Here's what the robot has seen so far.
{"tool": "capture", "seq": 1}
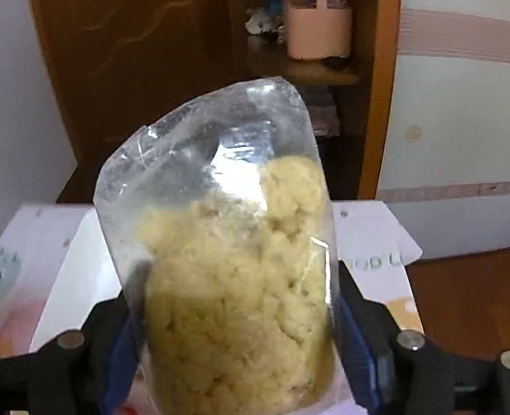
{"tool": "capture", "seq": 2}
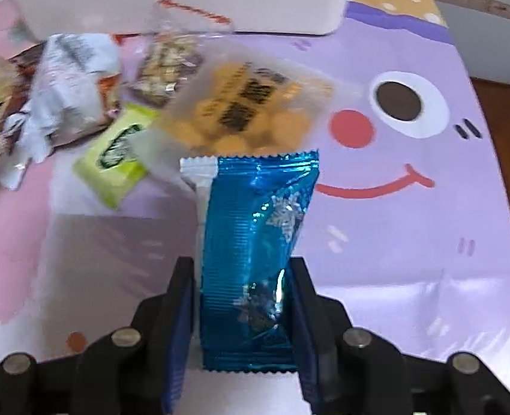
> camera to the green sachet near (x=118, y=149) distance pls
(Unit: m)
0.212
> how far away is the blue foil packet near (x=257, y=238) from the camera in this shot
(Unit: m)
0.108
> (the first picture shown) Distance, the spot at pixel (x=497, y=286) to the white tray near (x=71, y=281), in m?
1.406
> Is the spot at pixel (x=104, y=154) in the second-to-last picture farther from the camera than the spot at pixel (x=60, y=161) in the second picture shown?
yes
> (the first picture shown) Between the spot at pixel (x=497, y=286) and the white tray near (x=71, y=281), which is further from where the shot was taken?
spot at pixel (x=497, y=286)
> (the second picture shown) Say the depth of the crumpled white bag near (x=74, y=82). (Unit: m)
0.186
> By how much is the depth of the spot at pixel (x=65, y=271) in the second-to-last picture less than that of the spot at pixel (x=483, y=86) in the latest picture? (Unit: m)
0.775
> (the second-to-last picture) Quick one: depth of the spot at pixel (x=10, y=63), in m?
1.109
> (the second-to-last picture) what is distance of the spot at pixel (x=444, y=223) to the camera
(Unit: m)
1.155
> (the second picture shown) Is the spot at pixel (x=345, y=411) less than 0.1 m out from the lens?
yes
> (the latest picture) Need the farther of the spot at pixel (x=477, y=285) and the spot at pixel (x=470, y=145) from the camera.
spot at pixel (x=470, y=145)
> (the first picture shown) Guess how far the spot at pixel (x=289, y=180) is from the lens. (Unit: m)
0.098
